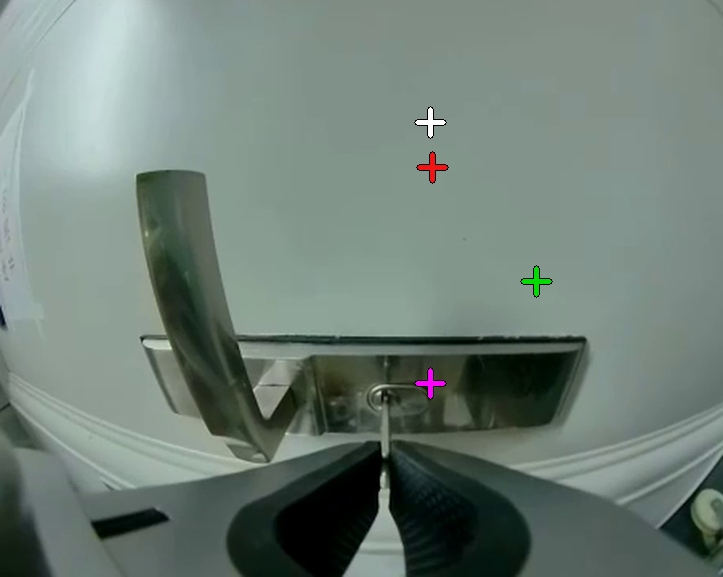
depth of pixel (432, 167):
0.114 meters
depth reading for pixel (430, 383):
0.130 meters
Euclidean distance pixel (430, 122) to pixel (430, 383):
0.142 meters
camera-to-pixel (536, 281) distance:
0.119 meters
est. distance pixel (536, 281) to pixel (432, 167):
0.085 meters
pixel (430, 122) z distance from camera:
0.109 meters
